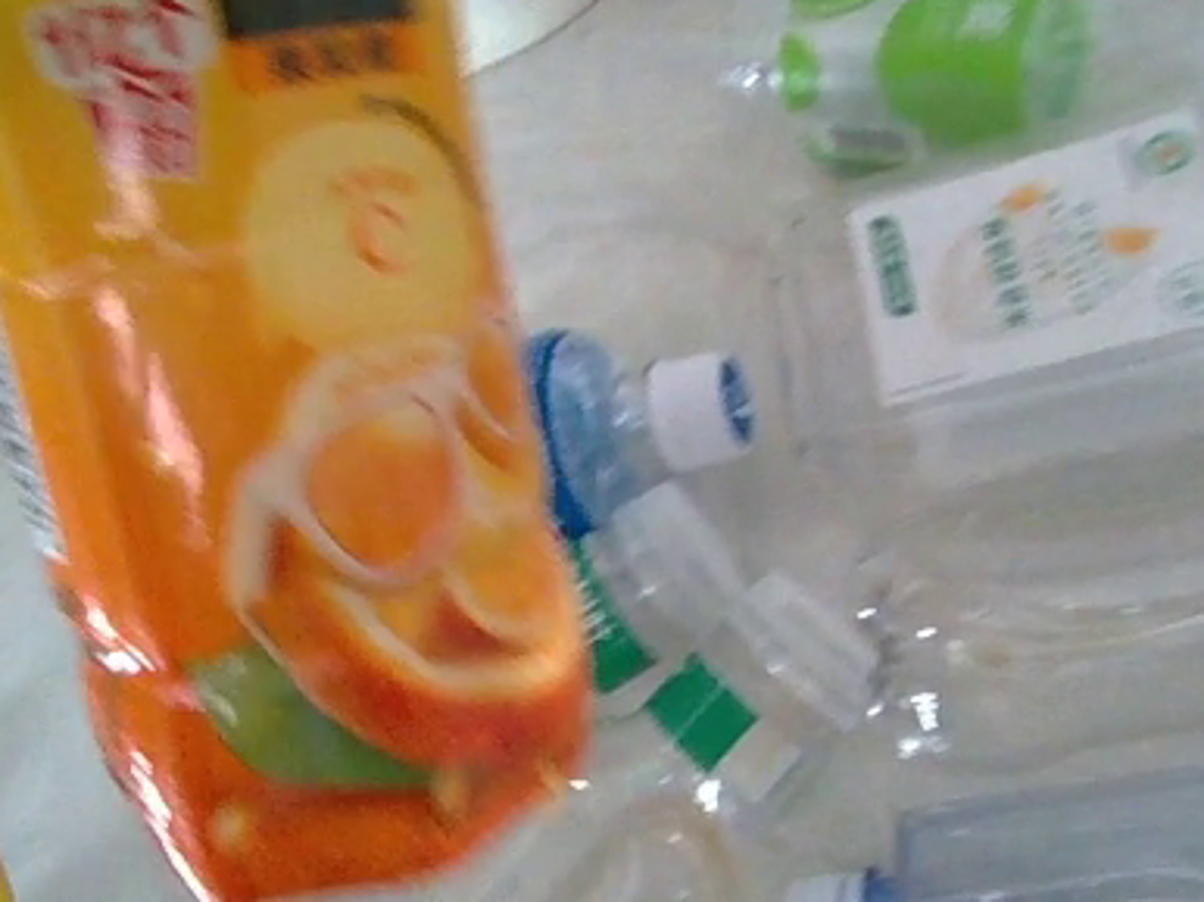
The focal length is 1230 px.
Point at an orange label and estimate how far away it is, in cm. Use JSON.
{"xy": [191, 145], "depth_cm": 12.3}
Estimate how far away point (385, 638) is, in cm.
13.7
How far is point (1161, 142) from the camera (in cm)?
29.3
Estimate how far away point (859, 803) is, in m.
0.308
